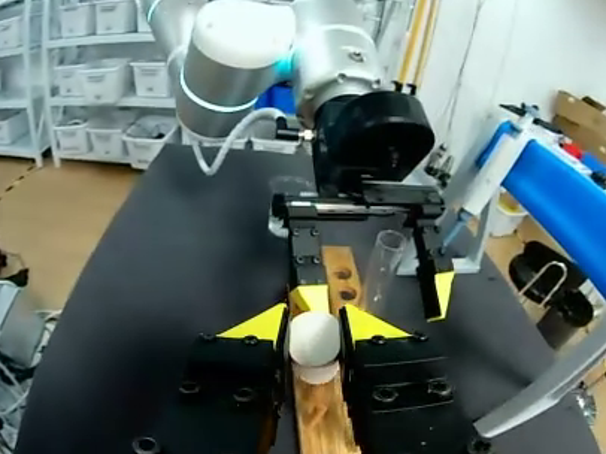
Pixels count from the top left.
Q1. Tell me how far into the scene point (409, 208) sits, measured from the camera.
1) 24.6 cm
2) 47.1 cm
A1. 1

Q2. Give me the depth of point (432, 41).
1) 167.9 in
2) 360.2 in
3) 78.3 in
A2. 3

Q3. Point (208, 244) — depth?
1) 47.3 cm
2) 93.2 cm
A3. 1

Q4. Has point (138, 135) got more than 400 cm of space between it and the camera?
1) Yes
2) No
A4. 2

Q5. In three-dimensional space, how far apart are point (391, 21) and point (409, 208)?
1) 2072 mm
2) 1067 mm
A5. 1

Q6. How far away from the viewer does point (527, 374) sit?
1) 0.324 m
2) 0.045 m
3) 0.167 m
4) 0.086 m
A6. 1

